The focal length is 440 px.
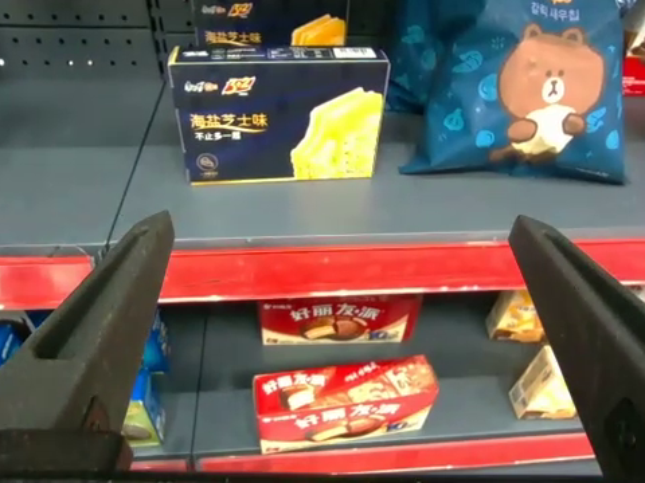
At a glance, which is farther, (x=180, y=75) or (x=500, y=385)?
(x=500, y=385)

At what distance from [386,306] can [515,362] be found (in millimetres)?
254

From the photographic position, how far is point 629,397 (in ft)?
0.26

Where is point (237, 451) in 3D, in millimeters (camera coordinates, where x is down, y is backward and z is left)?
(293, -604, 119)

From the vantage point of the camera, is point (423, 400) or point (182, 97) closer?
point (182, 97)

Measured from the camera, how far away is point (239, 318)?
0.78 meters

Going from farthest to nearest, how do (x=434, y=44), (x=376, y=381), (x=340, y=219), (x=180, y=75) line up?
(x=376, y=381) → (x=434, y=44) → (x=340, y=219) → (x=180, y=75)

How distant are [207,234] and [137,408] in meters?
0.32

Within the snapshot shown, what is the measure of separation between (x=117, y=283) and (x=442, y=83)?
363 mm

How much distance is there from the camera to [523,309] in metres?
0.74

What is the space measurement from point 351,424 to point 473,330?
12.65 inches

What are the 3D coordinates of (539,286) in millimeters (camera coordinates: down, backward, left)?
(12, -113, -56)

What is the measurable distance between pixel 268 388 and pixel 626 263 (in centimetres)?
41.8

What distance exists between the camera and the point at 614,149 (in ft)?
1.22

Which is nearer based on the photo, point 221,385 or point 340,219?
point 340,219

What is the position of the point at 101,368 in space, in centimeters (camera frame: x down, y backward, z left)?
(2.3, -7.9, 4.1)

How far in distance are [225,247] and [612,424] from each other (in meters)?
0.28

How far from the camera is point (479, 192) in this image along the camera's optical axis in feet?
1.28

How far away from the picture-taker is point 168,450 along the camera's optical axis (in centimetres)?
59.4

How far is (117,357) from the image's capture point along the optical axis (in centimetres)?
8.7

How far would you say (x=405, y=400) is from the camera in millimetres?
583

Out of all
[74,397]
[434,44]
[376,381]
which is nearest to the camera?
[74,397]

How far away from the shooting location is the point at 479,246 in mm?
345
